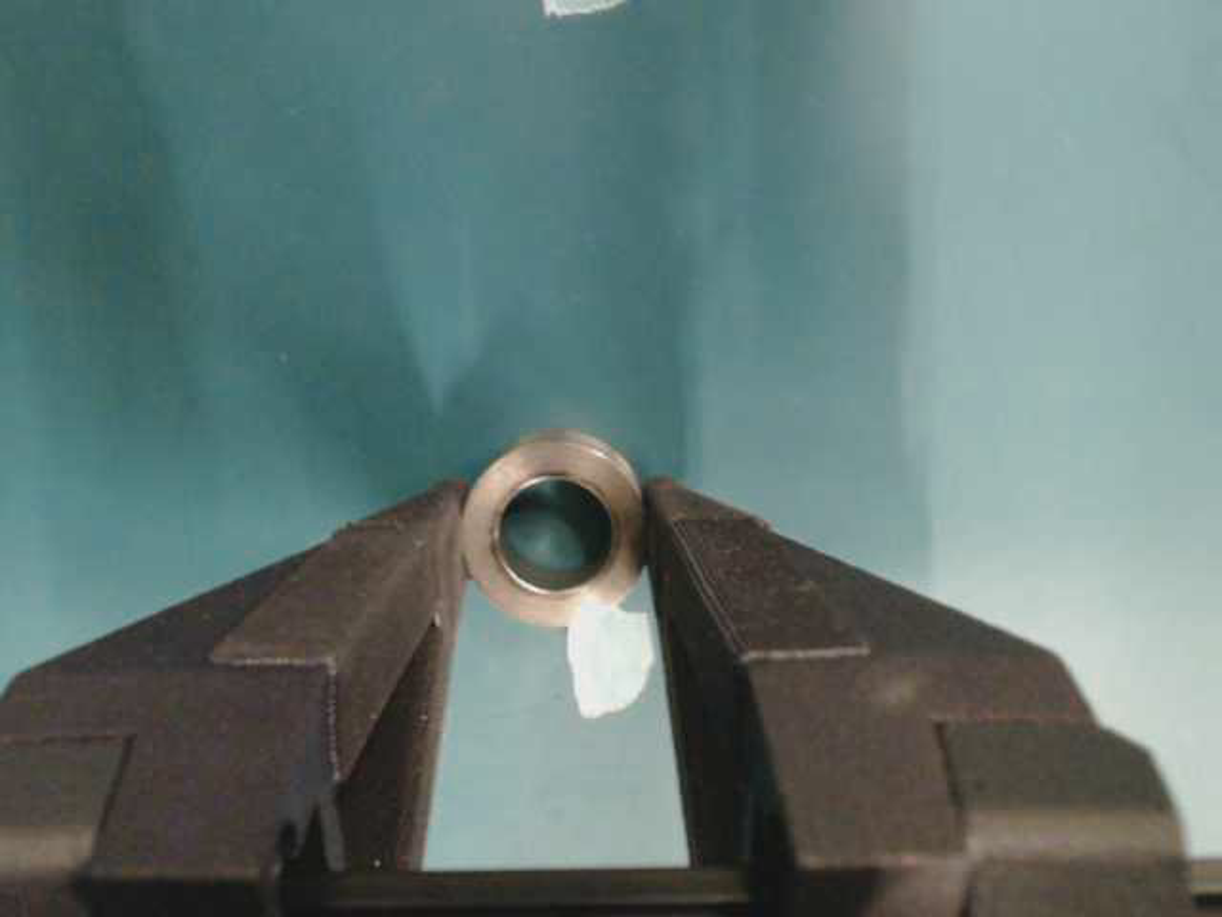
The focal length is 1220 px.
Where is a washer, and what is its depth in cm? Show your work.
Position in the image: (556, 526)
Endpoints: (552, 430), (552, 625)
Apparent size = 625 - 430 = 195 px
Real size: about 2.6 cm
Distance from the camera = focal length * real size / apparent size = 1220 * 2.6 / 195 = 16.3 cm
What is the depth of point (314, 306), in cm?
14.9
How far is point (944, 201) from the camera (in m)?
0.14
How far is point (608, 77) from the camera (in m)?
0.14
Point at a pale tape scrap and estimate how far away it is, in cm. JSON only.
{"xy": [608, 660], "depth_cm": 16.0}
